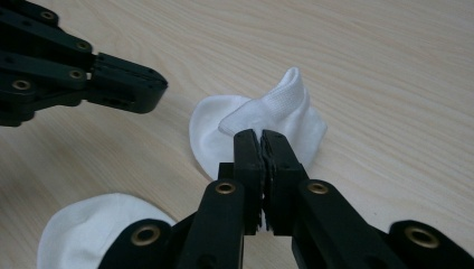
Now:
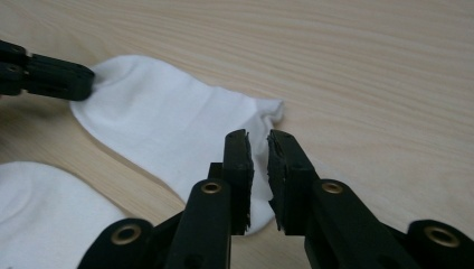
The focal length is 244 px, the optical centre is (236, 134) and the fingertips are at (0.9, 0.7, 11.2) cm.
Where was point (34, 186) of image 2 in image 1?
[131, 222]
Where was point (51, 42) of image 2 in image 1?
[135, 58]
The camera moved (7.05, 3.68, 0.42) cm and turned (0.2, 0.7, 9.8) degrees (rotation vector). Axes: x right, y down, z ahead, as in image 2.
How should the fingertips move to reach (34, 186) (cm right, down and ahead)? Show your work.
Same point in image 1: (131, 222)
Lens distortion: small
With the camera's turn undone = (131, 222) rotated by (-0.2, -0.7, -9.8) degrees = (144, 240)
Parallax in x = 144 − 34 = 110 px
Pixels from centre = 144 − 236 = -92 px
Depth = (focal length × move right − pixels from centre × move ahead) / parallax = (244 × 7.05 − (-92) × 0.42) / 110 = (1720.2 − (-38.64)) / 110 = 1758.84 / 110 = 16.0 cm
Right of the camera ≈ -13.4 cm
Down from the camera ≈ 3.5 cm
From the fingertips = (right, down, depth) − fingertips = (-13.4, 3.5, 16.0) − (0.9, 0.7, 11.2) = (-14.3, 2.8, 4.8) cm
Between the fingers? no
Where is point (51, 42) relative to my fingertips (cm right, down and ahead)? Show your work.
Same point in image 1: (135, 58)
Lens distortion: small
With the camera's turn undone = (135, 58) rotated by (-0.2, -0.7, -9.8) degrees = (120, 77)
Parallax in x = 120 − 51 = 69 px
Pixels from centre = 120 − 236 = -116 px
Depth = (focal length × move right − pixels from centre × move ahead) / parallax = (244 × 7.05 − (-116) × 0.42) / 69 = (1720.2 − (-48.72)) / 69 = 1768.92 / 69 = 25.6 cm
Right of the camera ≈ -19.6 cm
Down from the camera ≈ -9.8 cm
From the fingertips = (right, down, depth) − fingertips = (-19.6, -9.8, 25.6) − (0.9, 0.7, 11.2) = (-20.5, -10.5, 14.4) cm
Between the fingers? no
